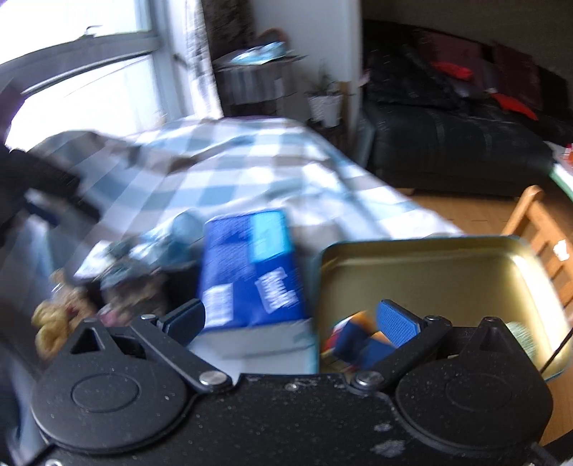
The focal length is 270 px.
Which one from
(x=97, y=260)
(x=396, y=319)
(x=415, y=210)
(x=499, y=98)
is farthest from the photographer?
(x=499, y=98)

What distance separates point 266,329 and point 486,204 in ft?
4.114

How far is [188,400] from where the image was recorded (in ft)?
0.152

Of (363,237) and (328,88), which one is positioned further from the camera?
(328,88)

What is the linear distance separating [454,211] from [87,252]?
48.22 inches

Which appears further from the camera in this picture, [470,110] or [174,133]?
[470,110]

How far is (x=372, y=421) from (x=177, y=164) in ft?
2.012

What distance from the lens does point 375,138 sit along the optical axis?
3.068 feet

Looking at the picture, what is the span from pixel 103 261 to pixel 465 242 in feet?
1.632

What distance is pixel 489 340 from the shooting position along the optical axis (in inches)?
2.76

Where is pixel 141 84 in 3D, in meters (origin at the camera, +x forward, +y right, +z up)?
(1.119, -0.830, 0.831)

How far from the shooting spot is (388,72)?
977 millimetres

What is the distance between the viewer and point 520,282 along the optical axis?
0.257 meters

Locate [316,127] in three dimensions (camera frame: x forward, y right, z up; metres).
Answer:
(1.095, 0.103, 0.472)

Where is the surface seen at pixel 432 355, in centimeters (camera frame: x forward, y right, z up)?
(7.0, 4.4, -3.8)

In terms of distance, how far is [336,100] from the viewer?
1022 millimetres

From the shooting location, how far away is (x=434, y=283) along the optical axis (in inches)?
11.20

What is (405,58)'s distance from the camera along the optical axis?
100.2 cm

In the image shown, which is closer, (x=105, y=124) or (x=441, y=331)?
(x=441, y=331)

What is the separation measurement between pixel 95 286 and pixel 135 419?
29.9cm

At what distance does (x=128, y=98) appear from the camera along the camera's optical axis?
1126 millimetres

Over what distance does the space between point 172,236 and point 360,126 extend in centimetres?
104.4

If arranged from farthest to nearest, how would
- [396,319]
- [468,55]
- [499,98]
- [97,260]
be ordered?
1. [468,55]
2. [499,98]
3. [97,260]
4. [396,319]
